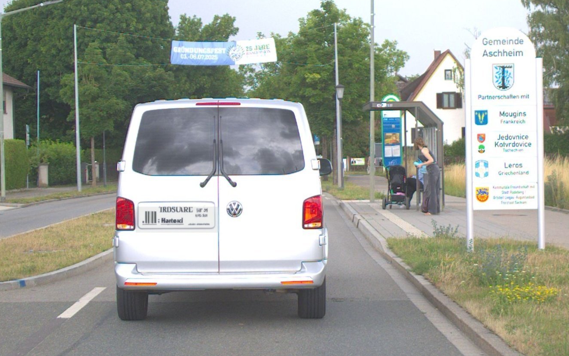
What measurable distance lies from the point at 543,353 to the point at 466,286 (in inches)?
201

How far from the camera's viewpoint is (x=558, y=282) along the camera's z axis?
14.4 meters

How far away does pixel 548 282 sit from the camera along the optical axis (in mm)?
14330

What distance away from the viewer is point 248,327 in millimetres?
12629

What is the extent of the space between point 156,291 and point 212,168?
1.10m

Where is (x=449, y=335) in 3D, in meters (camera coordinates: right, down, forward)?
(1.35, 1.28, 12.11)

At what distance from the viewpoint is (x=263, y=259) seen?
1214cm

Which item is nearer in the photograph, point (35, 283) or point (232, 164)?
point (232, 164)

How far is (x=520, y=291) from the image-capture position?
13654mm

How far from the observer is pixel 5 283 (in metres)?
16.2

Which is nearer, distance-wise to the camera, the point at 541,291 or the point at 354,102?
the point at 541,291

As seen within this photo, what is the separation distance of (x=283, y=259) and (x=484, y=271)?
3.96 meters

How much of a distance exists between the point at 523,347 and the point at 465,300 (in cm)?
341

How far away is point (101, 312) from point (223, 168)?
252cm

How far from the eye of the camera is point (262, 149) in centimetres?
1222

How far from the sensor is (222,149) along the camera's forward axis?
1220 centimetres

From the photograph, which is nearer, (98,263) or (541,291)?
(541,291)

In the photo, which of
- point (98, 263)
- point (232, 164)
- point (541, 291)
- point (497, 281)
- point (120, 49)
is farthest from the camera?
point (120, 49)

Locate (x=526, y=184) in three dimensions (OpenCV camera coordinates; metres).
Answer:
(3.16, 0.09, 19.36)

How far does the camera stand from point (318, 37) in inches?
2609

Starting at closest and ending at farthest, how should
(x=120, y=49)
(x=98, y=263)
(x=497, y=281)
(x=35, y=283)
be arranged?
1. (x=497, y=281)
2. (x=35, y=283)
3. (x=98, y=263)
4. (x=120, y=49)

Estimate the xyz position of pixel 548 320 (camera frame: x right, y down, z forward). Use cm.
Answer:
(207, 111, 1160)

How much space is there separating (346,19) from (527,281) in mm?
52410
